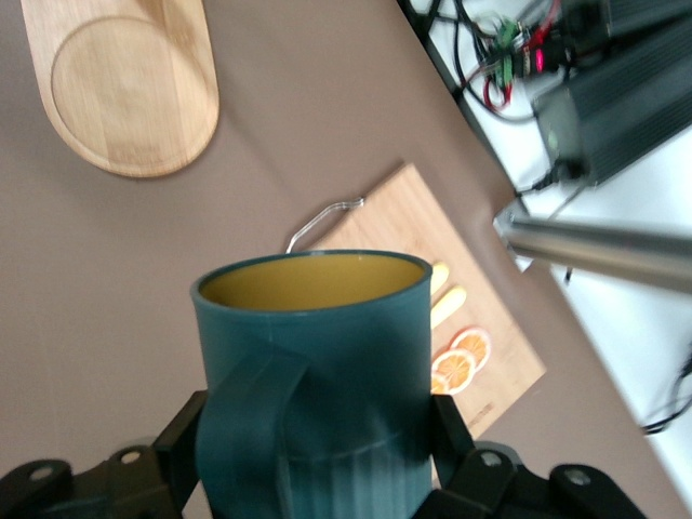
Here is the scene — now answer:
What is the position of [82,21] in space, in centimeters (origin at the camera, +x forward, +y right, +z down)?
(33.1, -21.2, -19.3)

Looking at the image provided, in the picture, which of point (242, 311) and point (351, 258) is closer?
point (242, 311)

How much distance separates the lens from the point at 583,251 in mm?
389

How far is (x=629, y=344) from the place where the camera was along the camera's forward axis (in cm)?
60.6

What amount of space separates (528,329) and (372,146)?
308 millimetres

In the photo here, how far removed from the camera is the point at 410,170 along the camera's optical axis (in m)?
0.433

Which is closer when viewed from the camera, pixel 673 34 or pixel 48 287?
pixel 48 287

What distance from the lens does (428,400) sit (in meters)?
0.140

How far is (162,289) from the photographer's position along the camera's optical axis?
394 mm

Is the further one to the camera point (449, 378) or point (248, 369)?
point (449, 378)

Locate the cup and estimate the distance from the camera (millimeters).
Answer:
(315, 378), 109 millimeters

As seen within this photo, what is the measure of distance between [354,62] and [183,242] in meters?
0.242

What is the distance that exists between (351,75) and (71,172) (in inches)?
10.62

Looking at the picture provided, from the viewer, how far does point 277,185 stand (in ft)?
1.348

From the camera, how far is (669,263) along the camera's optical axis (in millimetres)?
312

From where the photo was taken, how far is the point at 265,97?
0.393 m

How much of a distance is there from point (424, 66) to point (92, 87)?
310mm

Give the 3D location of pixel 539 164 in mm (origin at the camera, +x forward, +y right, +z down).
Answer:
(510, 232, -122)
